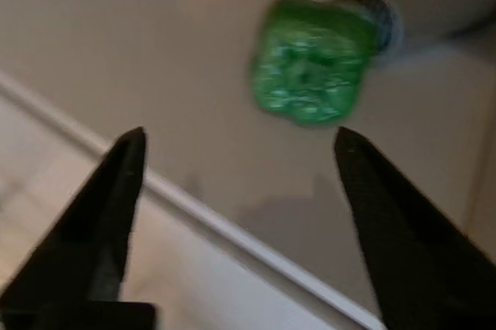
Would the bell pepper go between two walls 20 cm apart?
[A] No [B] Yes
[B] Yes
